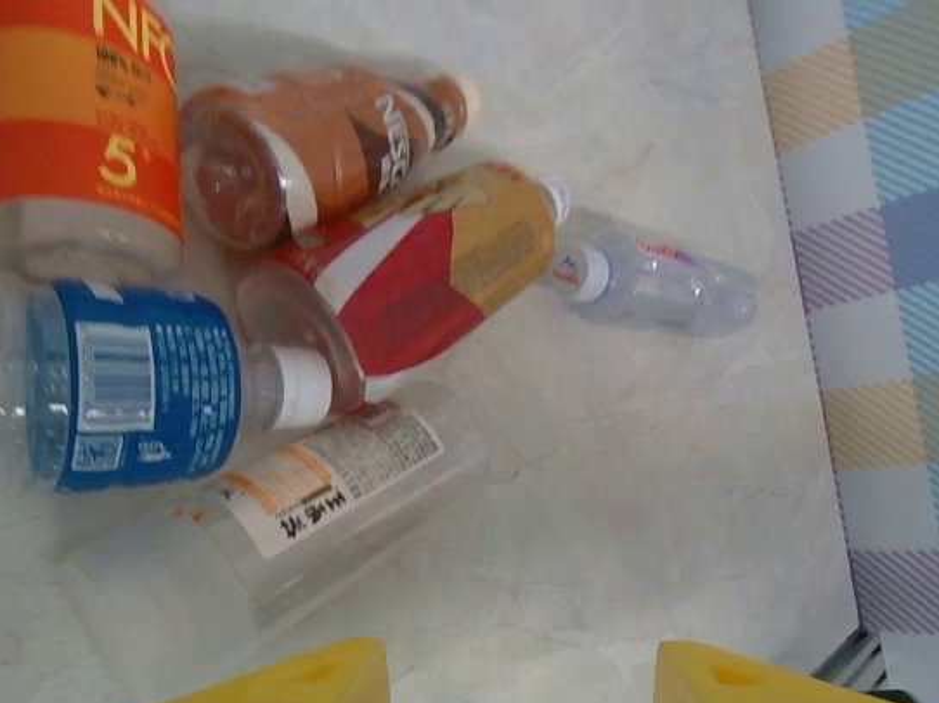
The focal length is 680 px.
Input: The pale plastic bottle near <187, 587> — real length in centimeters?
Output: about 15.8 centimeters
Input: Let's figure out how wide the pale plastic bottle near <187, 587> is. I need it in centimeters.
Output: about 5.4 centimeters
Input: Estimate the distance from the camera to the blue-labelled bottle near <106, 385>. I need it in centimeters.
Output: about 18.4 centimeters
